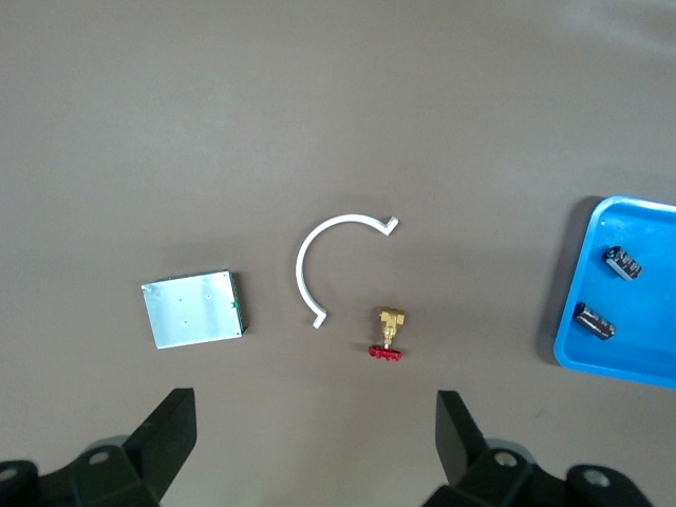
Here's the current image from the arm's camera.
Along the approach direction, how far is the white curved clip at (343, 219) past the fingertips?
Roughly 44.2cm ahead of the tips.
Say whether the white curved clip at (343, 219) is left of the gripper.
nope
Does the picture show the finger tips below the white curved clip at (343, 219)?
Yep.
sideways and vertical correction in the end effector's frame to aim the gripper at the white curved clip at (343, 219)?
It's 1.3cm right and 8.0cm up in the gripper's frame.
